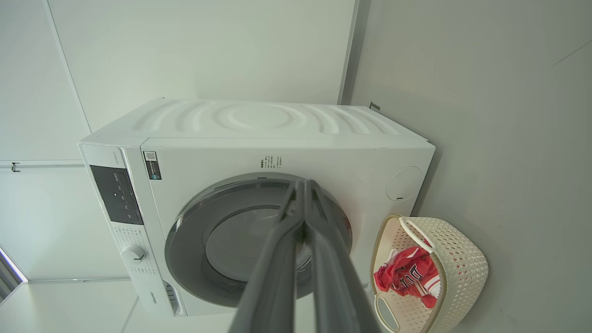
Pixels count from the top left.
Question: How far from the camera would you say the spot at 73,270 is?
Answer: approximately 1.037 m

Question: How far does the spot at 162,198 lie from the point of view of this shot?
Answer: approximately 0.410 m

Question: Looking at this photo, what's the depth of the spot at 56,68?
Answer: approximately 0.699 m

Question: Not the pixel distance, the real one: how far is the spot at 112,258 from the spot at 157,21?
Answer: approximately 1.061 m

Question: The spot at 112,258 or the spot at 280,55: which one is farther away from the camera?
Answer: the spot at 112,258

